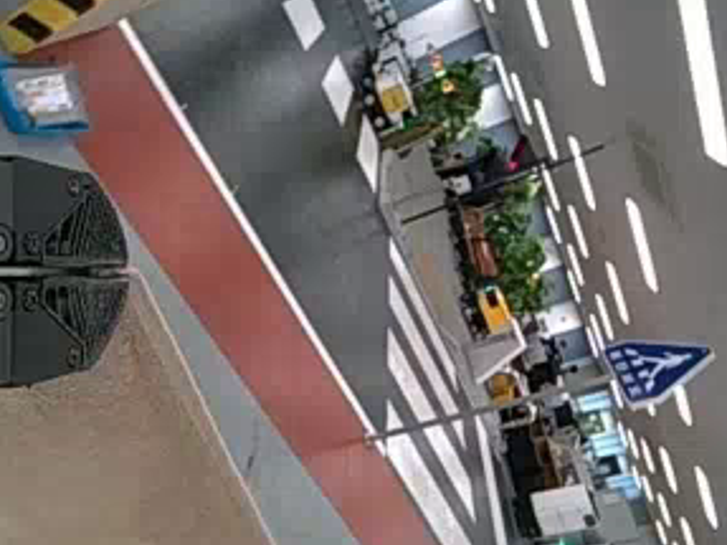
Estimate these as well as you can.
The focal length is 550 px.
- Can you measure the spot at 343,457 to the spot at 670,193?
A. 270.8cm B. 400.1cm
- B
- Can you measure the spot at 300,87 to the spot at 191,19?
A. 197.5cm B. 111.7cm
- A
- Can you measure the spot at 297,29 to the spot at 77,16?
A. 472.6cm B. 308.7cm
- A
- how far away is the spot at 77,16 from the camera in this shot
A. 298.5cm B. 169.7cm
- B
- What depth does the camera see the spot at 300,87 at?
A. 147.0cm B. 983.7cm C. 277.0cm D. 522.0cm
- D
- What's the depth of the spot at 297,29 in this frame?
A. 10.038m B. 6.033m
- B
